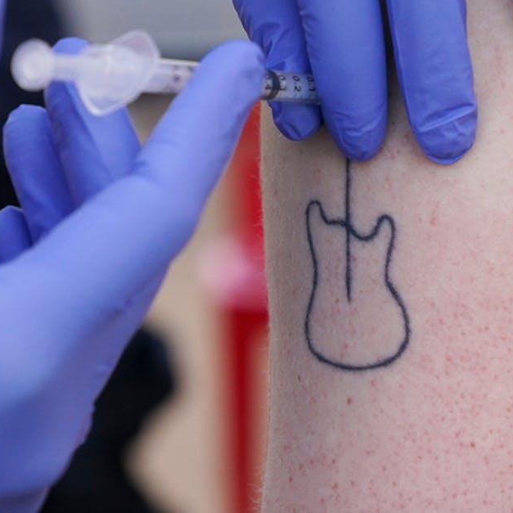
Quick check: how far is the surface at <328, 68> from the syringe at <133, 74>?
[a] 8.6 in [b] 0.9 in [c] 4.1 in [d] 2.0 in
d
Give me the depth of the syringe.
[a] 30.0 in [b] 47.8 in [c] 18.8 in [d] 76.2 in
c
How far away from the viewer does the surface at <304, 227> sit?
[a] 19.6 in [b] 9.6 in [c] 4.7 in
a
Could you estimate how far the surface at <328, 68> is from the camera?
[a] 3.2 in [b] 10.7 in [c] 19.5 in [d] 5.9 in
c
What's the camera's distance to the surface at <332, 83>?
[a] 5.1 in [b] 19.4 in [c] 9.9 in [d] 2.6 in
b
